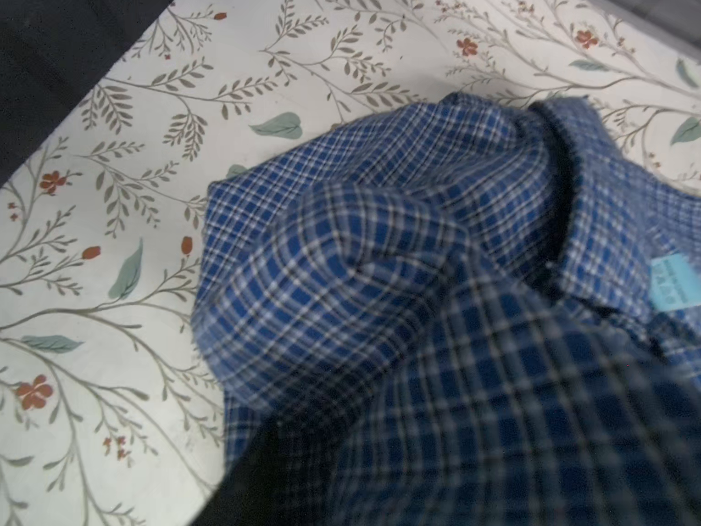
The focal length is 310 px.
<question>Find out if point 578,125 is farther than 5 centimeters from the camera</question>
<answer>Yes</answer>
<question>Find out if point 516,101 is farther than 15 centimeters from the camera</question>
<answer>Yes</answer>
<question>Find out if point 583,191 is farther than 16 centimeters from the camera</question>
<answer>No</answer>
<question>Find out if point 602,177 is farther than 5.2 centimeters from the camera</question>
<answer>Yes</answer>
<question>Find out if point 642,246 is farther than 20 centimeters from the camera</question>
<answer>No</answer>
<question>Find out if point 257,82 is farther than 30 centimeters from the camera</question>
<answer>No</answer>
